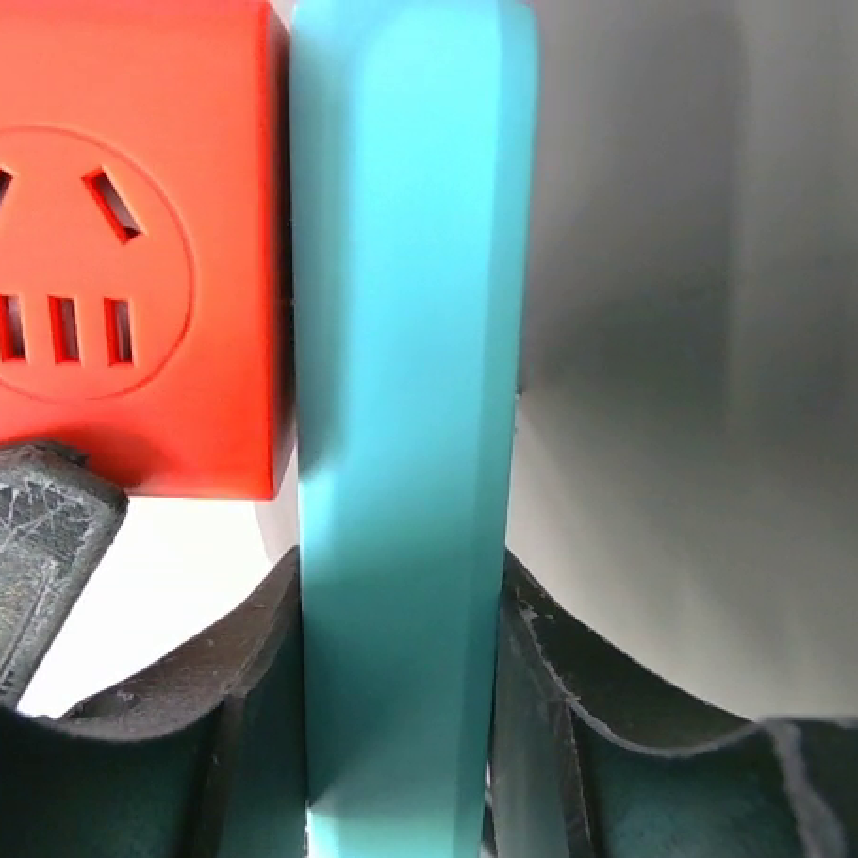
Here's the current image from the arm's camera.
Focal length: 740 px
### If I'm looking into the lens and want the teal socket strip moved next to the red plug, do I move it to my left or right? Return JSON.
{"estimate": "right"}

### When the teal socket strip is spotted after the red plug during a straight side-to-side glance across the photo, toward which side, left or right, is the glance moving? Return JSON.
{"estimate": "right"}

